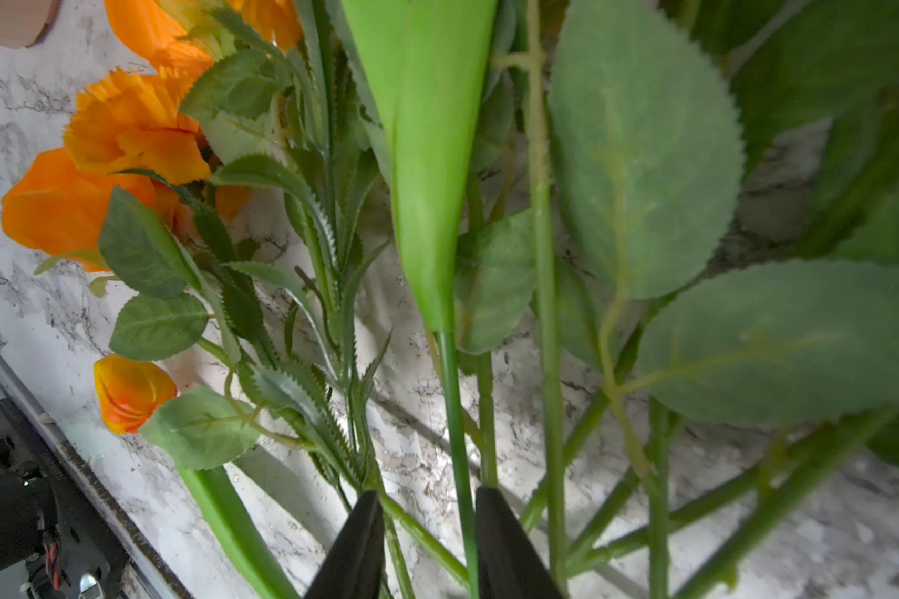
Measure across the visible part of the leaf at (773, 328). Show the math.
Physical span ≈ 3.4 cm
Opposite edges: (773, 264), (773, 426)
Span in the image = 426 - 264 = 162 px
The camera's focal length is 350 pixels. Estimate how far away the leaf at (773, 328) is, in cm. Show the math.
Depth = focal length · physical span / span in the image = 350 · 3.4 / 162 = 7.3 cm
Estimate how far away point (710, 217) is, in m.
0.069
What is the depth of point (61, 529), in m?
0.265
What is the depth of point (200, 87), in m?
0.134
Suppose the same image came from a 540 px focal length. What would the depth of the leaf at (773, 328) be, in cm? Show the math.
Depth = focal length · physical span / span in the image = 540 · 3.4 / 162 = 11.3 cm
